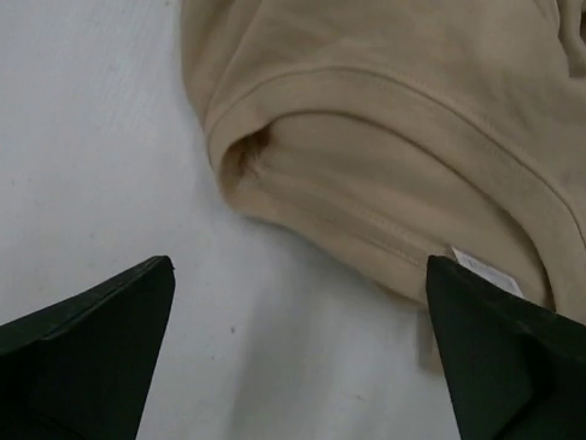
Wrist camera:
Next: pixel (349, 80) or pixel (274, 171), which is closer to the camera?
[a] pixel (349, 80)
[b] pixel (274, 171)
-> [a]
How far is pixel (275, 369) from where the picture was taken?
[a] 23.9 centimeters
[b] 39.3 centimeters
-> [a]
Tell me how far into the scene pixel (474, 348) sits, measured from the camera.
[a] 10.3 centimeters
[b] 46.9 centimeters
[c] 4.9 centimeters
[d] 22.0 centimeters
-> [a]
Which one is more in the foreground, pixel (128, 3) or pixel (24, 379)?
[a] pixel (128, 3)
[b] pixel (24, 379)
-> [b]
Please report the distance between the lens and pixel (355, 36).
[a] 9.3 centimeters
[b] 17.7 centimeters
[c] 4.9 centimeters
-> [b]
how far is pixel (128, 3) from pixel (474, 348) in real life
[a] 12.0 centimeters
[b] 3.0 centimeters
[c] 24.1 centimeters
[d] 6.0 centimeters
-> [c]
